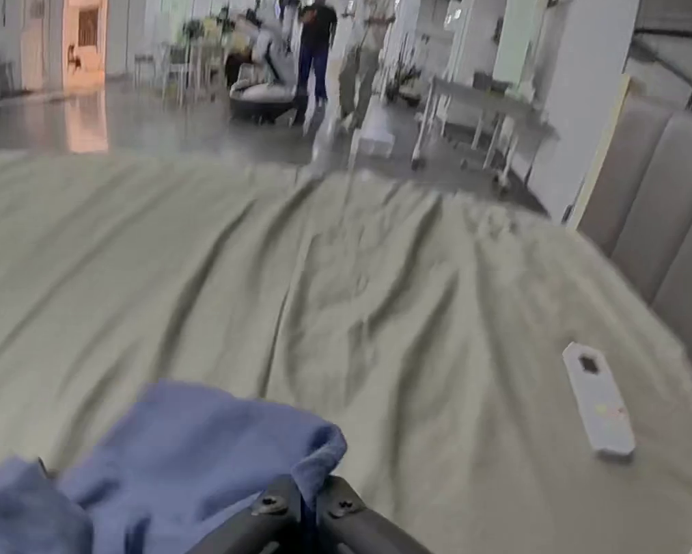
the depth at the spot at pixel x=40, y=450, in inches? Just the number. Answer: 8.0
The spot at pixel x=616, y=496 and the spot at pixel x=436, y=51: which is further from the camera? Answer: spot at pixel x=436, y=51
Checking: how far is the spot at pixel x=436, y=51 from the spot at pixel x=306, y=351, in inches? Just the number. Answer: 288.9
